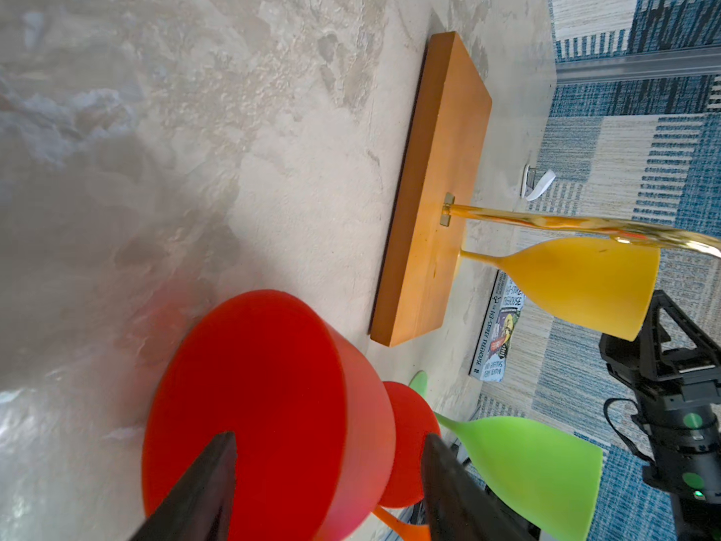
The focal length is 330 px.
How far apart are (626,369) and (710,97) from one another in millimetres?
584

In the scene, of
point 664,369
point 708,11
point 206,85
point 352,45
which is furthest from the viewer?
point 708,11

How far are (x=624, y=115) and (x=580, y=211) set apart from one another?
0.626 ft

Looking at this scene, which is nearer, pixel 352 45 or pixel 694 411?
pixel 352 45

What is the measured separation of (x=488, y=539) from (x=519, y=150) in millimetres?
618

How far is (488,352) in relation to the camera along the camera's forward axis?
0.66 metres

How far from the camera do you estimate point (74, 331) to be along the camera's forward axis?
0.316 ft

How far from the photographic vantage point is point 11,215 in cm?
7.9

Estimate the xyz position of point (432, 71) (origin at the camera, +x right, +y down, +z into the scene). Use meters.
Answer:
(0.049, -0.131, 0.237)

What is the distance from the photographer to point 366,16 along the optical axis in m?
0.18

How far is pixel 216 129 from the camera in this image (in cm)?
12.2

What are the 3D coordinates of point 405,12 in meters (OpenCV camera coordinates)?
(0.027, -0.152, 0.211)

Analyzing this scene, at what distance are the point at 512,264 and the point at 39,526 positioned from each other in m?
0.38

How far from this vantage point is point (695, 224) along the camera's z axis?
26.92 inches

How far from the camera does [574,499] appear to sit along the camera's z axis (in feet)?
0.94

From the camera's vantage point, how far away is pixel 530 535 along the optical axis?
1.631 feet

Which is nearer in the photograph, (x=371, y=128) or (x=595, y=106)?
(x=371, y=128)
